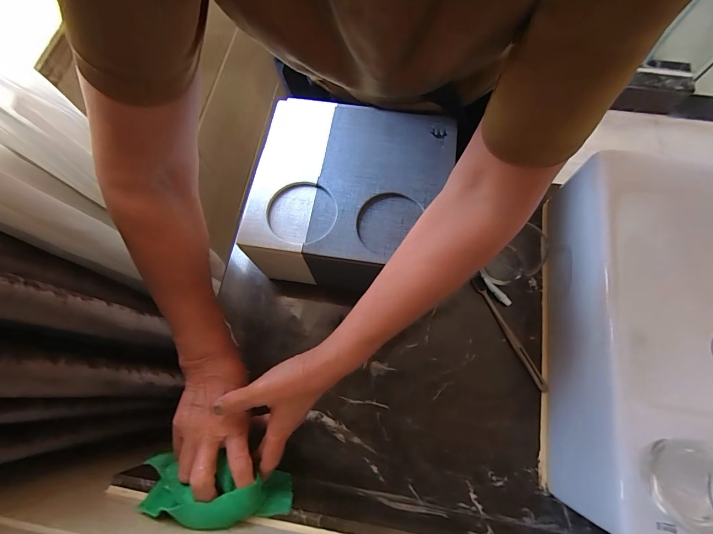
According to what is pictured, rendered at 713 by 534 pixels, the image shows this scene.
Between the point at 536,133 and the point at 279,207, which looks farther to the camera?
the point at 279,207

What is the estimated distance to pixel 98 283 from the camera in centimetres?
48.7

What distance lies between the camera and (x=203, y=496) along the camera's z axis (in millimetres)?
317

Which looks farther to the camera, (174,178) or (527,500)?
(527,500)

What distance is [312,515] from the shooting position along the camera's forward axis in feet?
1.12

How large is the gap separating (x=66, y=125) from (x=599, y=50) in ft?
1.68

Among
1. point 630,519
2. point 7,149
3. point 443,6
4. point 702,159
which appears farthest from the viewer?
point 702,159

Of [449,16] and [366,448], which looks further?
[366,448]

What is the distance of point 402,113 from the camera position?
465 mm

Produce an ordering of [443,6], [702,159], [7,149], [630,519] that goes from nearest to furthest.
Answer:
1. [443,6]
2. [630,519]
3. [7,149]
4. [702,159]

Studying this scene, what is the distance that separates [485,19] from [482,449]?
1.553 ft

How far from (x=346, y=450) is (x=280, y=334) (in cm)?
18.2

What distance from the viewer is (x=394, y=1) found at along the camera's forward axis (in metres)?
0.21

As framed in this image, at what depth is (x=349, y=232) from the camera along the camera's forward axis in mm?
401

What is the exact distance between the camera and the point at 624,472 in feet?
1.06

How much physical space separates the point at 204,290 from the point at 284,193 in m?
0.15

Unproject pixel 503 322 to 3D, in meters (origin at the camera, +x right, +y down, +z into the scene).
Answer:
(0.217, 0.082, 0.494)

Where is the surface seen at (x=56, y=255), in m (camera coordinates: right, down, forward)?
(-0.385, -0.015, 0.430)

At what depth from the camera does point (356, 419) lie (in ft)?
1.51

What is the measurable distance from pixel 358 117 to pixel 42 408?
1.614 ft

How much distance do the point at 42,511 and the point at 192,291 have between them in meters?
0.23

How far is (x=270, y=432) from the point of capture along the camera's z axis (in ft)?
1.10

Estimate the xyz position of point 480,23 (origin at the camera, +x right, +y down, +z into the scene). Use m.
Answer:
(0.082, -0.162, 0.223)
